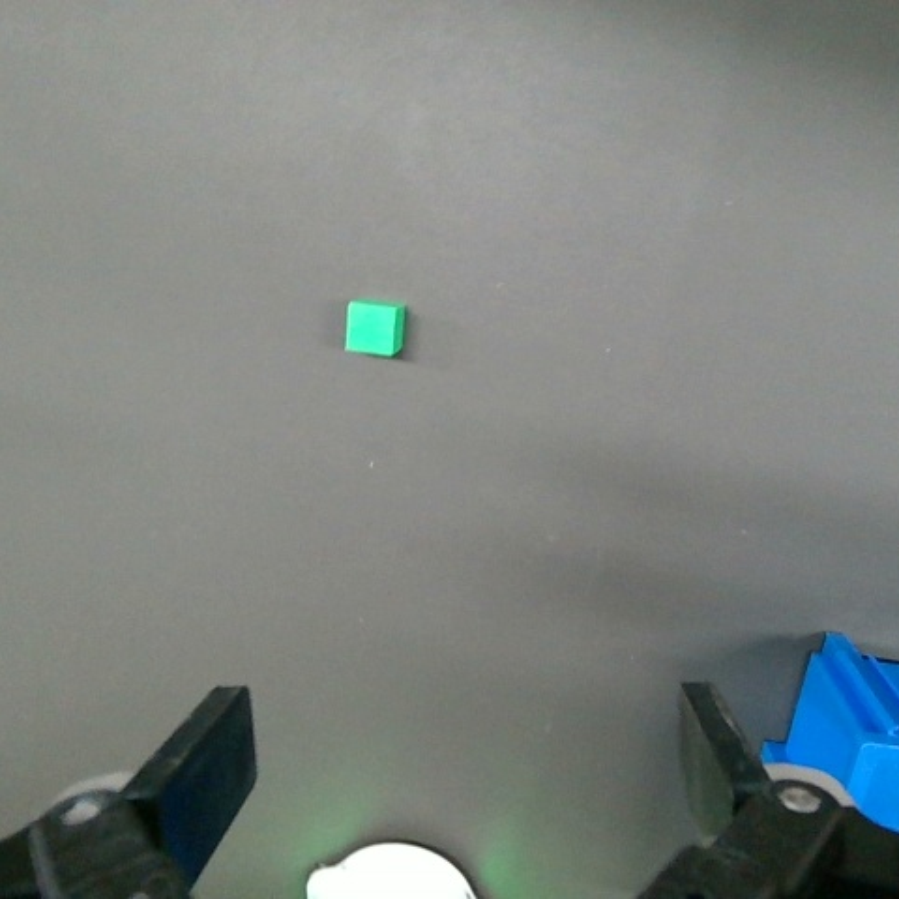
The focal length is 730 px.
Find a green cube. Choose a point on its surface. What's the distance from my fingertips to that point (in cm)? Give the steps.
Where the fingertips would meet: pixel (467, 731), depth: about 16.4 cm
Green cube: pixel (377, 323), depth: about 53.2 cm
Forward = object depth - fingertip depth = 53.2 - 16.4 = 36.8 cm
Right of the fingertips: about -8.9 cm
Down from the fingertips: about -16.1 cm
Straight-line distance = sqrt(forward^2 + right^2 + down^2) = sqrt(36.8^2 + (-8.9)^2 + (-16.1)^2) = 41.1 cm
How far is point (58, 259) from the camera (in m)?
0.570
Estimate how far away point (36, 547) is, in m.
0.643
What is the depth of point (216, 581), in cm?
64.0
